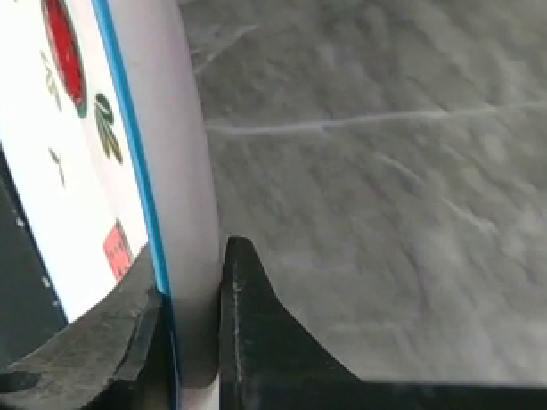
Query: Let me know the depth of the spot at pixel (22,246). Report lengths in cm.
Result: Around 33.3 centimeters
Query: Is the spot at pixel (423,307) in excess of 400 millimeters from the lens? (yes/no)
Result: No
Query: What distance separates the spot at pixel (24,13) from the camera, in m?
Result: Around 0.208 meters
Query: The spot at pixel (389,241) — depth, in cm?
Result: Around 25.0 centimeters
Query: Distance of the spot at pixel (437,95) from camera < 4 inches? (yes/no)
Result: No
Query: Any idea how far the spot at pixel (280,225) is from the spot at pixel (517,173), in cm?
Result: Around 8.7 centimeters
